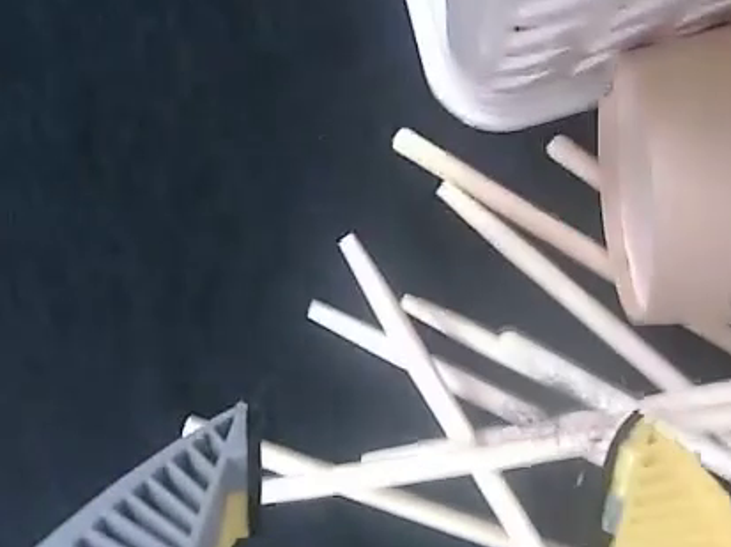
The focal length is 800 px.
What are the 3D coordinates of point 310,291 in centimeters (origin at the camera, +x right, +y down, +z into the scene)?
(-1.4, 0.4, 19.7)

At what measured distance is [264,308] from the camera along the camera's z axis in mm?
198

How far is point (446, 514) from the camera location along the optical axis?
0.193 meters

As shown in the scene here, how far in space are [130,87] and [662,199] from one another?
5.13 inches

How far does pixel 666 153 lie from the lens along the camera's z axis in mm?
144

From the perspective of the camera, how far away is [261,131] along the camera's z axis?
20.0 centimetres

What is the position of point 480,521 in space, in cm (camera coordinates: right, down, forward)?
(2.8, 6.0, 19.3)

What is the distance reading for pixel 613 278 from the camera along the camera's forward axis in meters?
0.187

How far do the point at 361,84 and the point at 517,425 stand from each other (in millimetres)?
91

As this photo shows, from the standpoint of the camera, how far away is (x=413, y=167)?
0.197 meters

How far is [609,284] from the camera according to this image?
19.2 centimetres

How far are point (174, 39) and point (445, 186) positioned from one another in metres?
0.077

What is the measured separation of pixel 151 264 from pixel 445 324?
0.245ft

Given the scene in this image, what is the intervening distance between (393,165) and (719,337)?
0.283 feet

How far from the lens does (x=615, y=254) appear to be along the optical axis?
18.3 cm

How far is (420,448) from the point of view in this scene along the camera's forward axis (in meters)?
0.194

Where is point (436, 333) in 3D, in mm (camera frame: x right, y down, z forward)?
(17, 15, 196)

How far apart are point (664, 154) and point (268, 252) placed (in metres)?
0.095
